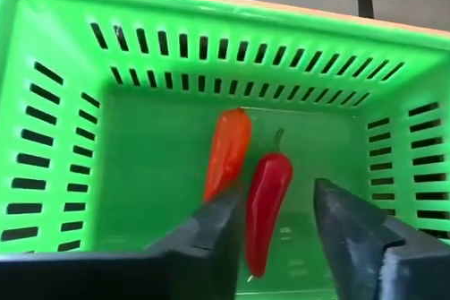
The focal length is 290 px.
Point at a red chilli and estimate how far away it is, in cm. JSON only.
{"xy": [265, 208], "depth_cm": 12.4}
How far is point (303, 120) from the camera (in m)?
0.154
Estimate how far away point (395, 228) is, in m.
0.066
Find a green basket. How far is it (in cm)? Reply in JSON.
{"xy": [46, 113], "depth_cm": 9.6}
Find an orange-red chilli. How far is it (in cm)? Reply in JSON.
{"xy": [226, 154], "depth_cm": 12.2}
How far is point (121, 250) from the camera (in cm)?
12.6
